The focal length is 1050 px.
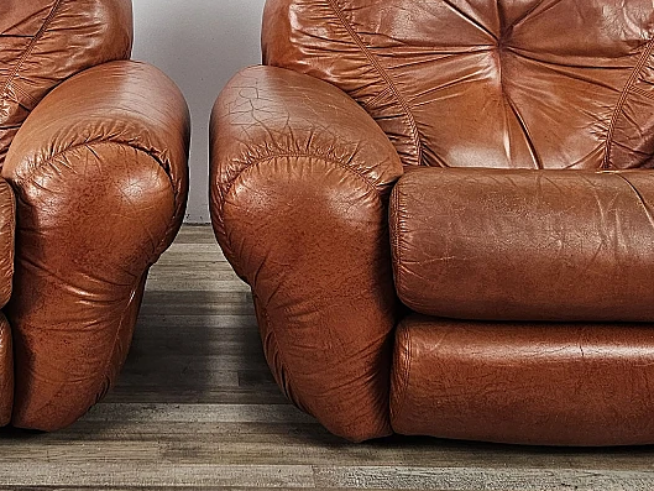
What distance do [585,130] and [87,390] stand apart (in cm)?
124

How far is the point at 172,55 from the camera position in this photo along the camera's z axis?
3.05m

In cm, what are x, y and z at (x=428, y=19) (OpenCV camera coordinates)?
(23, -51, 235)

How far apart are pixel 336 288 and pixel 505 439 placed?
411 mm

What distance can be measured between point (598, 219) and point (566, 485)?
0.47 meters

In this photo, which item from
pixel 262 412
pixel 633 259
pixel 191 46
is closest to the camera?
pixel 633 259

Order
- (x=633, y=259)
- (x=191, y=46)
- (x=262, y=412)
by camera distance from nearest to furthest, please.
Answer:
(x=633, y=259) → (x=262, y=412) → (x=191, y=46)

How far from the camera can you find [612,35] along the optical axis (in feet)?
7.88

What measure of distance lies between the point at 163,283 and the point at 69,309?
3.24 feet

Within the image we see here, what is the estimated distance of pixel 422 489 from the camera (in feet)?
6.06

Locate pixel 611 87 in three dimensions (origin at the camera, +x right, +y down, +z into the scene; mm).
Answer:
(627, -357, 2412)

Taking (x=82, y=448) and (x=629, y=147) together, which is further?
(x=629, y=147)

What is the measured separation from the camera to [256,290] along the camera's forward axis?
1848 mm

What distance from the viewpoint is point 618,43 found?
2403mm

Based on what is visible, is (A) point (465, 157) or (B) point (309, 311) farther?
(A) point (465, 157)

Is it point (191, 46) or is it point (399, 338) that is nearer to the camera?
point (399, 338)

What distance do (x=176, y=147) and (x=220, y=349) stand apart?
0.69 m

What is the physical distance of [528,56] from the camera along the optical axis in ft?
7.91

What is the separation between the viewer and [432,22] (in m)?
2.36

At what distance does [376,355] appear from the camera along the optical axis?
185cm

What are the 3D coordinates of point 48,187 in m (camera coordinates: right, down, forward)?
(-0.46, -0.09, 1.69)

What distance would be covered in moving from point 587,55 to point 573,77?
0.19 feet

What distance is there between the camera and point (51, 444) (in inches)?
75.1
